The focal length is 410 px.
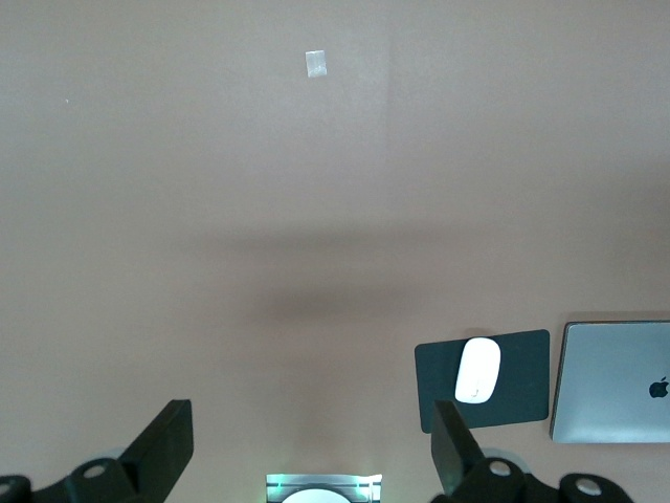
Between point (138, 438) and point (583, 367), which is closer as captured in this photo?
point (138, 438)

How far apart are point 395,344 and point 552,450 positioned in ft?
1.094

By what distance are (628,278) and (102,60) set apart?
781mm

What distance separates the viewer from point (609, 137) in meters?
0.533

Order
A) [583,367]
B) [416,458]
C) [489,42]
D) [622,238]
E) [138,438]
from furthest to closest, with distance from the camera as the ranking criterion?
1. [416,458]
2. [583,367]
3. [622,238]
4. [489,42]
5. [138,438]

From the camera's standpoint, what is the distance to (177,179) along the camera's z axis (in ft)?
1.815

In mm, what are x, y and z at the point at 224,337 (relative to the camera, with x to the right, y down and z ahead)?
(-173, 125, 617)

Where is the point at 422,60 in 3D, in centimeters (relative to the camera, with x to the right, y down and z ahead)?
(10.6, -24.7, 51.0)

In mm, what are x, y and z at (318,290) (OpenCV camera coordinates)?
(-29, 51, 595)

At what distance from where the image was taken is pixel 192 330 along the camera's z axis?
2.015 feet

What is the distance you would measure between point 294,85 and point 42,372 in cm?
58.8

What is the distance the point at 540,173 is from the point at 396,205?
0.655 ft

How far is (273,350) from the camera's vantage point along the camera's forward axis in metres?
0.622

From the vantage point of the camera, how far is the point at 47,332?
616 millimetres

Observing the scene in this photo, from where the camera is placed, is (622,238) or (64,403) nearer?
(622,238)

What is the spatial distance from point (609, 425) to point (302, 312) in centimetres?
52.7

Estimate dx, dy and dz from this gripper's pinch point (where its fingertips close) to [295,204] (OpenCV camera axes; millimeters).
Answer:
(-48, -133, 397)

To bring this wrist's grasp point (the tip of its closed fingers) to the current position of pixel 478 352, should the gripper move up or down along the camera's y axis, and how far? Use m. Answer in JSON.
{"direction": "down", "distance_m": 0.082}

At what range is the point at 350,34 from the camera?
0.502 m

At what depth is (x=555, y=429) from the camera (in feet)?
2.129

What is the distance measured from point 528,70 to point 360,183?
10.04 inches

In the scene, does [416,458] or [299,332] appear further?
[416,458]

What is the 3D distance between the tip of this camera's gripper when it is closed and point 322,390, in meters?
0.500

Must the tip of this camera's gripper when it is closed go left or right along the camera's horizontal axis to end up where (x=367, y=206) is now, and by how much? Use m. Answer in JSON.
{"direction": "right", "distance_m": 0.051}

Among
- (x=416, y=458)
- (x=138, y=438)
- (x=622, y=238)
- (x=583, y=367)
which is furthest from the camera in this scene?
(x=416, y=458)

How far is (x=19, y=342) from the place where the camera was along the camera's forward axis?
62.1 centimetres

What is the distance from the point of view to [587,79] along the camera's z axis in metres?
0.514
